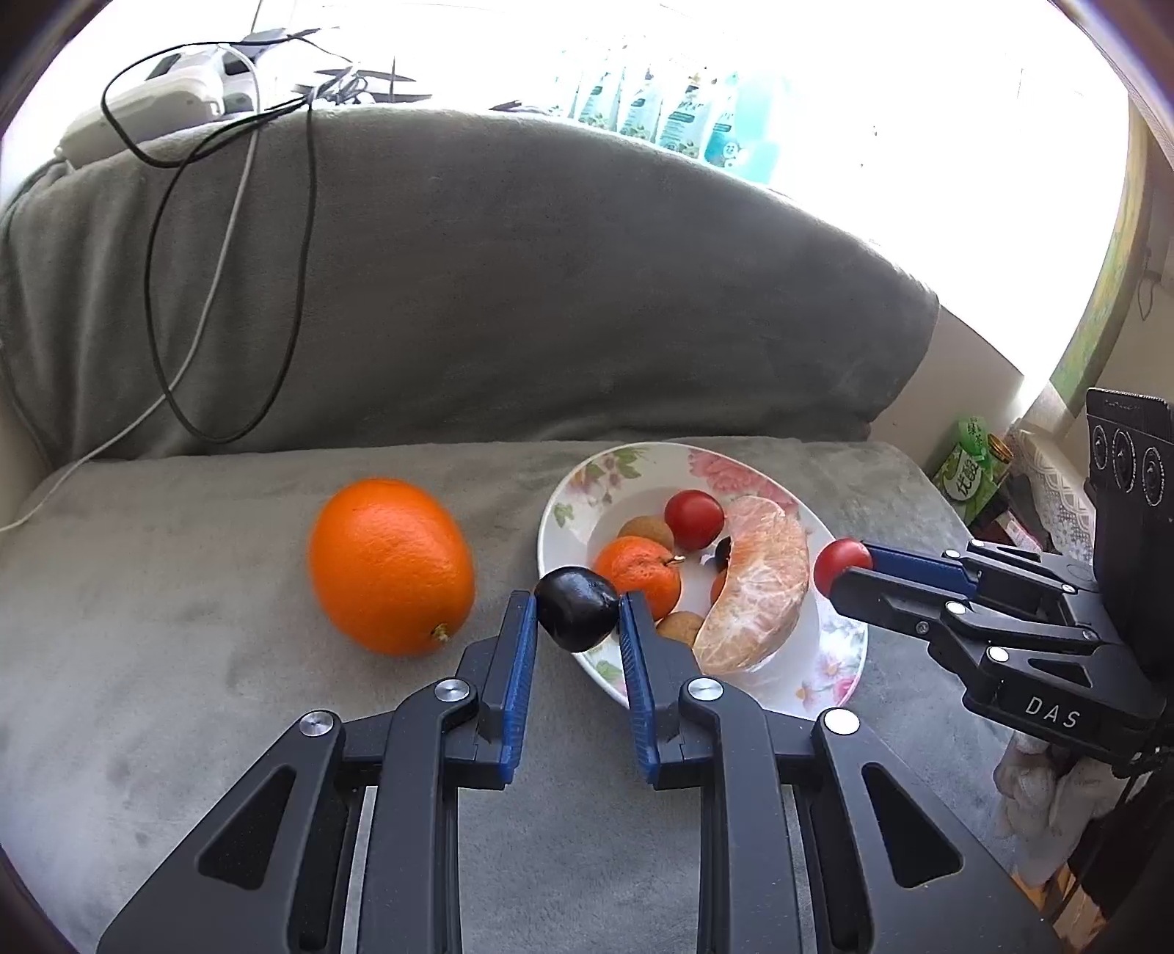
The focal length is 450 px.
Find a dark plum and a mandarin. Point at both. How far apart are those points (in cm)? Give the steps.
Dark plum: pixel (577, 607), depth ≈ 11.4 cm
Mandarin: pixel (636, 573), depth ≈ 18.1 cm
Offset in the image plane ≈ 2.4 cm
Depth offset = 18.1 − 11.4 = 6.7 cm
Straight-line distance = √(offset in the image plane² + depth offset²) = √(2.4² + 6.7²) = 7.1 cm
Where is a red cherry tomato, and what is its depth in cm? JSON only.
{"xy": [843, 565], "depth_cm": 14.4}
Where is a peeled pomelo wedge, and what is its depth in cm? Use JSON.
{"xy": [756, 587], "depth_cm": 17.1}
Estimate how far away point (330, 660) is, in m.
0.155
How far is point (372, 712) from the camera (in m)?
0.146
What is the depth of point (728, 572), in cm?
19.1
